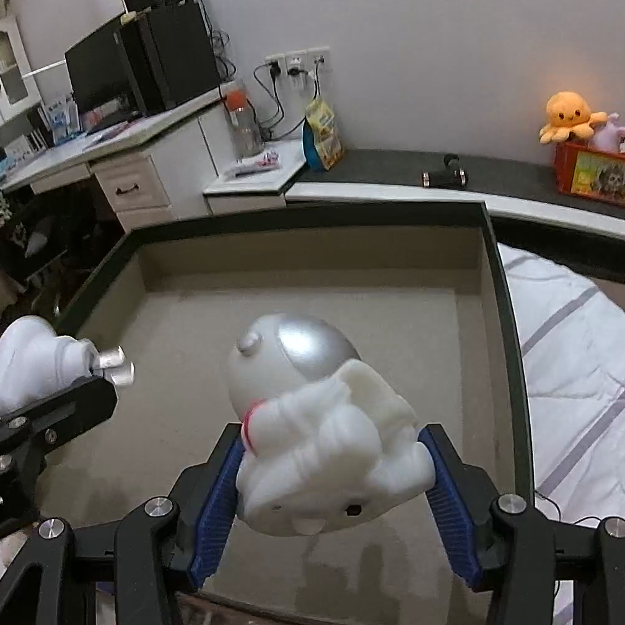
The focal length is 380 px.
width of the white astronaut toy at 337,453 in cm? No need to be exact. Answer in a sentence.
The width across the white astronaut toy at 337,453 works out to 4 centimeters.
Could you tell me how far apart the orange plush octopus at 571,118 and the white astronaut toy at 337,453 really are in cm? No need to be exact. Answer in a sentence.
Going straight from the orange plush octopus at 571,118 to the white astronaut toy at 337,453 covers 110 centimeters.
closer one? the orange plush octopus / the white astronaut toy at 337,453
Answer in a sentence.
Checking the orange plush octopus against the white astronaut toy at 337,453, the one with less depth is the white astronaut toy.
